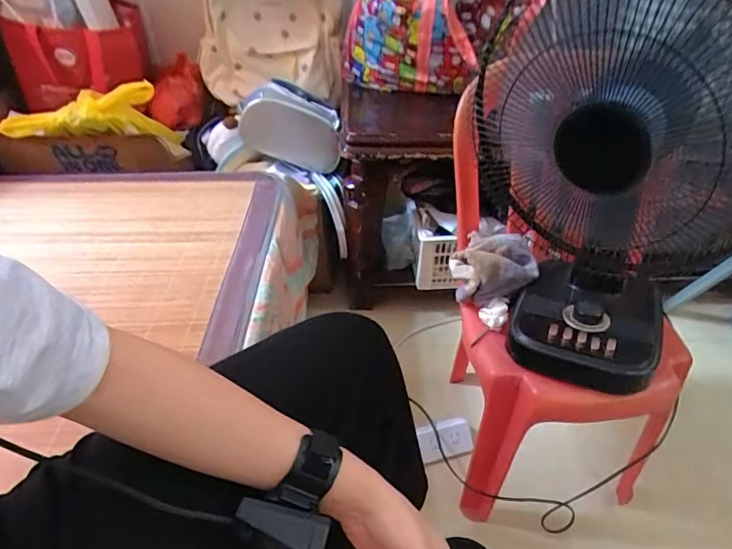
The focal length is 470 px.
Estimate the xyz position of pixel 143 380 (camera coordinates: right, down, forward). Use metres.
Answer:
(-0.162, 0.079, 0.350)

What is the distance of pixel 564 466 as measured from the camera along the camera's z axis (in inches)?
33.51

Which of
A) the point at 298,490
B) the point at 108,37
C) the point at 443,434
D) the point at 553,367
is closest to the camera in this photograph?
the point at 298,490

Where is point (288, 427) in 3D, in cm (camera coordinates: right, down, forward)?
(-6.2, 12.5, 37.4)

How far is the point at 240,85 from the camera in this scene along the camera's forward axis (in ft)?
3.723

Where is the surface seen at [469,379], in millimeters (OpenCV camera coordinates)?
(224, 229, 986)

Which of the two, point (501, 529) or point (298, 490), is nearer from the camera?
point (298, 490)

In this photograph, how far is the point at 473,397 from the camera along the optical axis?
3.205 ft

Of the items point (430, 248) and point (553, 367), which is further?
point (430, 248)

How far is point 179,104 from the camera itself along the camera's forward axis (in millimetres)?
1157

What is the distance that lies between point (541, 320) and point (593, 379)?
0.107m

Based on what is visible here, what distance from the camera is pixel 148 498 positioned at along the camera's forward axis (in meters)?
0.336

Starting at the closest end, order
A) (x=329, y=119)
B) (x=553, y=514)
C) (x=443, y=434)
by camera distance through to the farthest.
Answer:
(x=553, y=514), (x=443, y=434), (x=329, y=119)

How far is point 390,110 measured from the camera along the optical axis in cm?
106.1

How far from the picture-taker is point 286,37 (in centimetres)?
109.6

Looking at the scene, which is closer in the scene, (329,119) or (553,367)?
(553,367)

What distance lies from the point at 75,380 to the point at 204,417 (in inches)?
3.52

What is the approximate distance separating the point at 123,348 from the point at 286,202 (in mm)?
595

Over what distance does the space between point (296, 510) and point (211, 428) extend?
0.295 ft

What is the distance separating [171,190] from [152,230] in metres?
0.129

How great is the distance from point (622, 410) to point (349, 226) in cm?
65.4

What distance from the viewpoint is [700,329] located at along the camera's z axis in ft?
3.590

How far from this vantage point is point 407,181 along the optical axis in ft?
3.768
